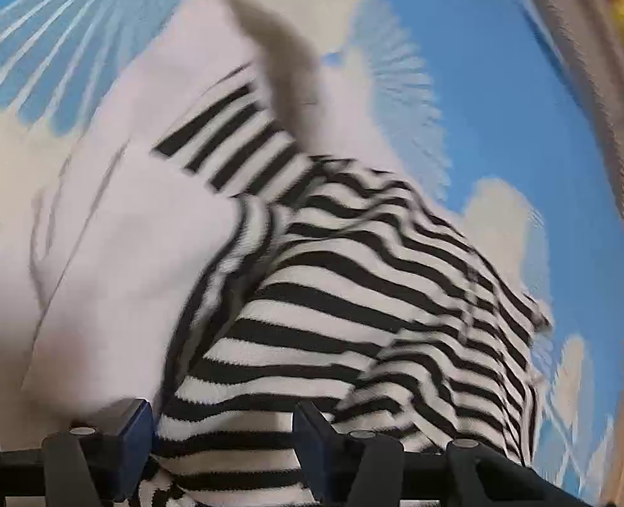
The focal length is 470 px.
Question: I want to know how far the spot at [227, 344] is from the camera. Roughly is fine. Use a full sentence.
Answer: The distance between the lens and the spot at [227, 344] is 16 centimeters.

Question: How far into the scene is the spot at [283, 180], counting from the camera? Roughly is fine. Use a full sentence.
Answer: In this image, the depth of the spot at [283, 180] is roughly 23 centimeters.

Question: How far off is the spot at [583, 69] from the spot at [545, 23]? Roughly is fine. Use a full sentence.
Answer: Taking depth into account, the spot at [545, 23] and the spot at [583, 69] are 27 centimeters apart.

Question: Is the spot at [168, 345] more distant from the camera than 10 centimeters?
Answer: Yes.

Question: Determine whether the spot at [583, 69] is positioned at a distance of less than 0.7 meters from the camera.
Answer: No.

